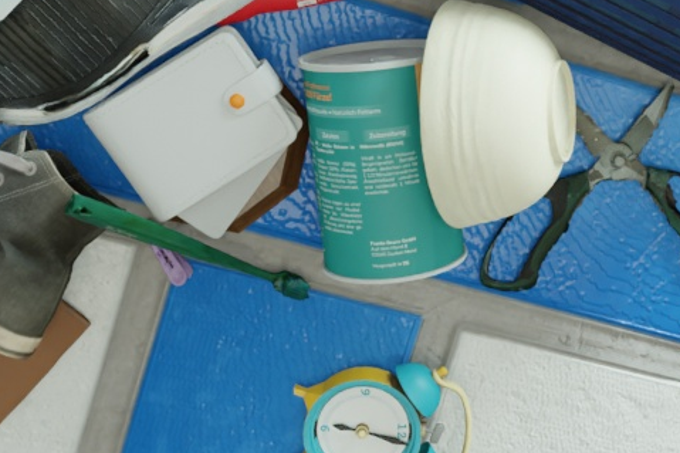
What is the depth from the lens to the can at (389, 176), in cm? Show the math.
Edge pixels: (361, 42), (395, 283)
Actual span across the line of sight: about 16.4 cm
Apparent span = sqrt((395 - 361)^2 + (283 - 42)^2) = 243 px
Focal length: about 1300 px
Depth = focal length * actual span / apparent span = 1300 * 16.4 / 243 = 87.7 cm
